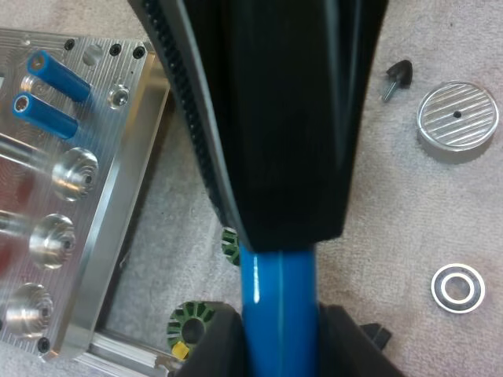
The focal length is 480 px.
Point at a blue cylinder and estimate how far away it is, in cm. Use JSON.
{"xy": [279, 302], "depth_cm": 8.6}
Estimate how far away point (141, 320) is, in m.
0.371
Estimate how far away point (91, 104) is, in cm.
36.2
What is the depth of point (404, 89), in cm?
34.6
